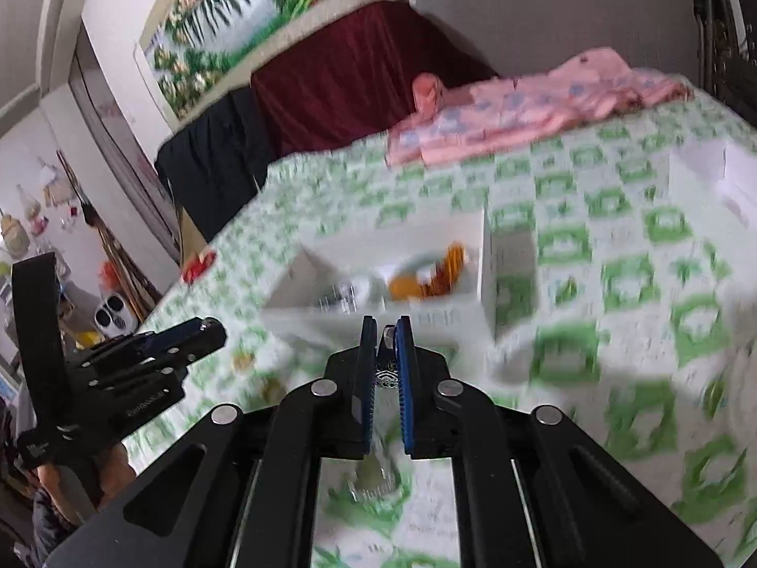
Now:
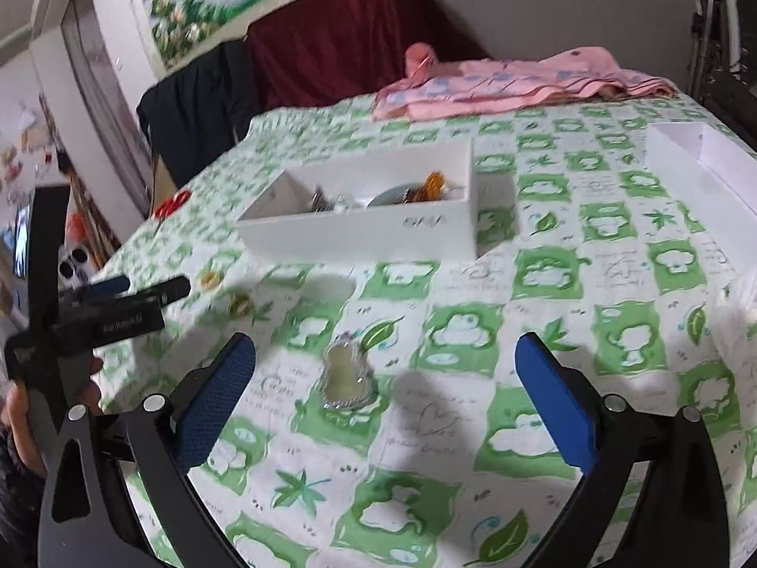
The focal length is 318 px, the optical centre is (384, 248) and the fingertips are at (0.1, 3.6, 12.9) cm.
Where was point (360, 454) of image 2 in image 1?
[385, 537]
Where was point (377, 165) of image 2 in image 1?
[395, 241]
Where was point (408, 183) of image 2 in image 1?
[428, 252]
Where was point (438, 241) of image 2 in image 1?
[456, 332]
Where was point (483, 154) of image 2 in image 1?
[500, 206]
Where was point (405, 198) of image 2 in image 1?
[425, 281]
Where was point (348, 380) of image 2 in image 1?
[373, 471]
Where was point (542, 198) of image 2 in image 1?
[562, 258]
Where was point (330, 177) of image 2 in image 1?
[349, 250]
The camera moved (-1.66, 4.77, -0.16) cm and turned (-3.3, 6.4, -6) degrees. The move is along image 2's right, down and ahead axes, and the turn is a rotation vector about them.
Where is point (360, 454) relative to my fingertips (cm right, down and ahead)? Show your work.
In image 1: (385, 537)
Lens distortion: too large to triangulate
Estimated depth: about 12.2 cm
Right of the camera: about -1.1 cm
Down from the camera: about 9.3 cm
Offset = (right, down, depth) - fingertips = (-1.1, 9.3, 12.2) - (0.1, 3.6, 12.9) = (-1.2, 5.7, -0.7) cm
If I closed now, would that point be between the fingertips? no
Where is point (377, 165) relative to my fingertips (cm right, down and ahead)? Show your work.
In image 1: (395, 241)
Lens distortion: small
Corrected for the turn = (395, 241) rotated by (3.3, -6.4, 6) degrees = (361, 222)
Shift in y = 222 - 165 = 57 px
Pixels from centre = 222 - 248 = -26 px
Depth = (focal length * move down - pixels from centre * move ahead) / shift = (318 * 4.77 - (-26) * (-0.16)) / 57 = (1516.86 - 4.16) / 57 = 1512.7 / 57 = 26.5 cm
Right of the camera = (x - centre x) * depth / focal length = (377 - 384) * 26.5 / 318 = -0.6 cm
Down from the camera = (y - centre y) * depth / focal length = (165 - 248) * 26.5 / 318 = -6.9 cm
Offset = (right, down, depth) - fingertips = (-0.6, -6.9, 26.5) - (0.1, 3.6, 12.9) = (-0.7, -10.5, 13.6) cm
If I closed now, would that point be between the fingertips? no
